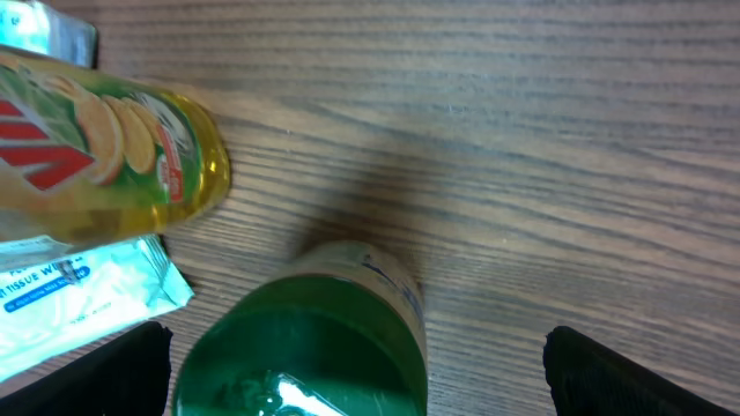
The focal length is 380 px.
Prompt: Relative to where the hand is now, is the green bottle @ [312, 351] left or right?
A: right B: left
Response: B

Prompt: What depth would a depth sensor at the camera report for the green bottle @ [312, 351]?
A: 0.8 cm B: 8.6 cm C: 1.8 cm D: 4.0 cm
Response: B

